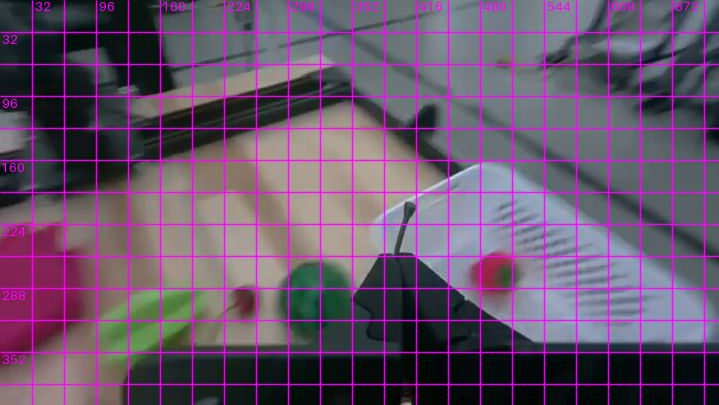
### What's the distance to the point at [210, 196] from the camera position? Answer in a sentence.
It's about 0.4 m away.

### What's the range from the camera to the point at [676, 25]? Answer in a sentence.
I'd estimate 2.4 m.

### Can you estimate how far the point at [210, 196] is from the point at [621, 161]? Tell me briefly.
Roughly 2.0 m in a straight line.

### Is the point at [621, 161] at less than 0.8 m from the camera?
no

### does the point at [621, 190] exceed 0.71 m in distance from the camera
yes

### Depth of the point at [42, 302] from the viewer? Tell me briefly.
Maybe 0.3 m.

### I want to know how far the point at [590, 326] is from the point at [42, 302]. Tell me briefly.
Looks like 0.5 m.

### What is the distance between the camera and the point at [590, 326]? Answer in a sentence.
Its depth is about 0.3 m.

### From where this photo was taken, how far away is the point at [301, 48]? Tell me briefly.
Roughly 2.7 m.

